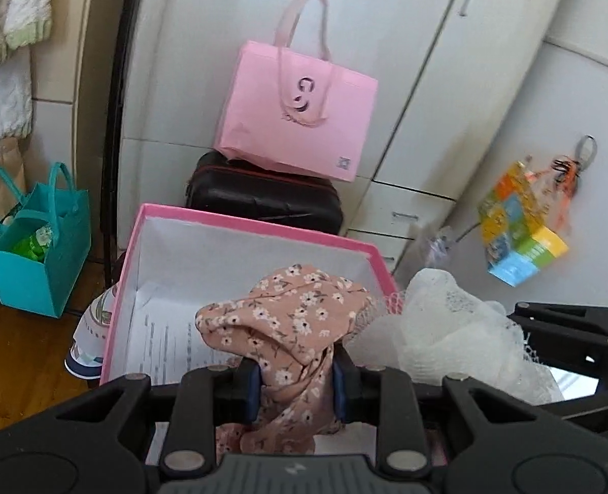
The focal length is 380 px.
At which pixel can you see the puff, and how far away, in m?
[441,330], 0.134 m

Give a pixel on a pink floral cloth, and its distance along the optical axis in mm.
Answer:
[284,320], 125 mm

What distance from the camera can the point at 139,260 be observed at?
0.977ft

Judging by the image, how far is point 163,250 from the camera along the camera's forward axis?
29.6 cm

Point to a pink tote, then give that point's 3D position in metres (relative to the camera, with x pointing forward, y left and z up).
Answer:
(294, 112), at (0.783, 0.019, 0.290)

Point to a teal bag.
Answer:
[40,254]

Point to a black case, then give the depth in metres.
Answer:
(264, 193), 0.811 metres

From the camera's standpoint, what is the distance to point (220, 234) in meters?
0.296

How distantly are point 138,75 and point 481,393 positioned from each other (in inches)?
35.61

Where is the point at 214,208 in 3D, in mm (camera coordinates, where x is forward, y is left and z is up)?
(785, 188, 83)

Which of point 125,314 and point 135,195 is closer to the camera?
point 125,314

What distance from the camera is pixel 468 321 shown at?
0.137 m

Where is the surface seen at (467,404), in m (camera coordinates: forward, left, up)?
(0.080, -0.040, -0.038)

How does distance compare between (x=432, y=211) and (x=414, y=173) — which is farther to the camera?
(x=432, y=211)

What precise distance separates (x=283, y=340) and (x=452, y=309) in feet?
0.228

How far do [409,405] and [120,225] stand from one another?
1.094 metres

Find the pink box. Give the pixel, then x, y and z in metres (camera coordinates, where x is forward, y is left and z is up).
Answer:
(167,216), at (0.277, 0.104, 0.024)

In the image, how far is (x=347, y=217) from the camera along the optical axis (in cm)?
116.6

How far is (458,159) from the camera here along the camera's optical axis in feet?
3.608

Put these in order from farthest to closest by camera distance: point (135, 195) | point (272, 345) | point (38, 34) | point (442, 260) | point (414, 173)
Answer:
1. point (442, 260)
2. point (414, 173)
3. point (135, 195)
4. point (38, 34)
5. point (272, 345)

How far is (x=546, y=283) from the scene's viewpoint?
31.60 inches

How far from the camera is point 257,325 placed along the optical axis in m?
0.121

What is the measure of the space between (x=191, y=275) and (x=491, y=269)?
2.537 feet
